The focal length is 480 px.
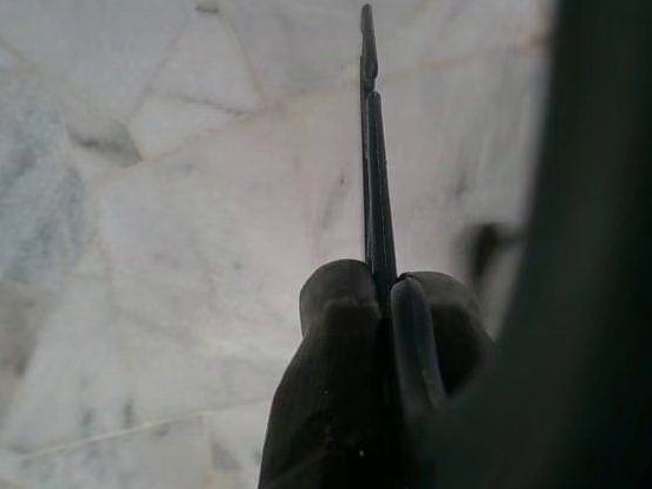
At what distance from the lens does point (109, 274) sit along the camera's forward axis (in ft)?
2.407

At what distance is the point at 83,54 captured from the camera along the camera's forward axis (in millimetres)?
699

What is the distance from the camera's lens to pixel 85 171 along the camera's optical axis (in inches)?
28.35

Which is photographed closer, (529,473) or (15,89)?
(529,473)

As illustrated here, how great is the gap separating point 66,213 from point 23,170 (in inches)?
3.65

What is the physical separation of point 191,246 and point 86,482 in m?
0.430

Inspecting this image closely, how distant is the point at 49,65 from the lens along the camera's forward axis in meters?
0.709

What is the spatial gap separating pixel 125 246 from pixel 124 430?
0.954 feet

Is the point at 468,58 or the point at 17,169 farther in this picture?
the point at 17,169

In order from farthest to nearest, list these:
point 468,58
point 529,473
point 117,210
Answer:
point 117,210
point 468,58
point 529,473

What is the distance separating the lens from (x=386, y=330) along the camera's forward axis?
0.080m

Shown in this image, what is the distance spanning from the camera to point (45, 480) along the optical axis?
800 millimetres

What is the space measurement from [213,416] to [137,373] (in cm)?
13.3

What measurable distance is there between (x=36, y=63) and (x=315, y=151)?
0.437 metres

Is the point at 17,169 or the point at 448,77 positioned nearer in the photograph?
the point at 448,77

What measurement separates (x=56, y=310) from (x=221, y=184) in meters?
0.332

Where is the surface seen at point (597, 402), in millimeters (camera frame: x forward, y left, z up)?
(70, -40, -23)

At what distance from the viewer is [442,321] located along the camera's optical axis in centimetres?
8.4

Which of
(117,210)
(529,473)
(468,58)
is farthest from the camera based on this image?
(117,210)

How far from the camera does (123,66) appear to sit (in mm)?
693

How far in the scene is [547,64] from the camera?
60.2 cm

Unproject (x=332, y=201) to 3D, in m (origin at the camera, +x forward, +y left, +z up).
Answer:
(0.668, -0.009, 0.060)

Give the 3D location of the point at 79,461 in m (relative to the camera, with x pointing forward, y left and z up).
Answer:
(0.784, 0.393, -0.346)
